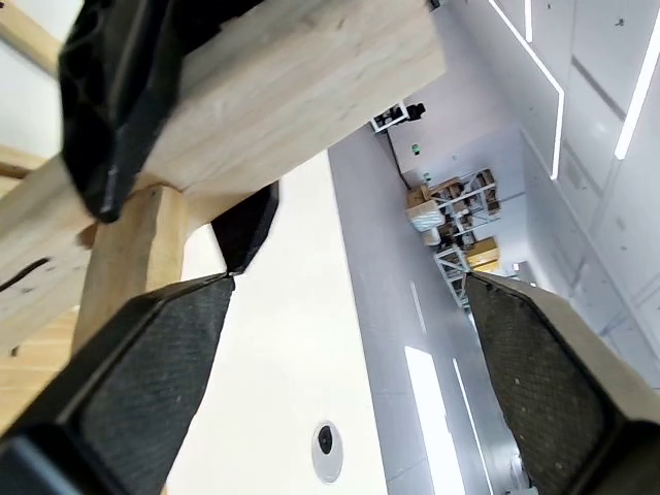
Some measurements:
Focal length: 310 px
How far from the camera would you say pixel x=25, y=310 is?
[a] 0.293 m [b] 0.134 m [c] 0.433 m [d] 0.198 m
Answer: [b] 0.134 m
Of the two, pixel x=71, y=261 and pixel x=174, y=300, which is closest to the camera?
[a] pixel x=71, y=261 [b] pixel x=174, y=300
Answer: [b] pixel x=174, y=300
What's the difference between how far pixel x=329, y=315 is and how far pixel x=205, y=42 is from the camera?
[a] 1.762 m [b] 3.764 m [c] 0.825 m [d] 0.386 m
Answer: [d] 0.386 m
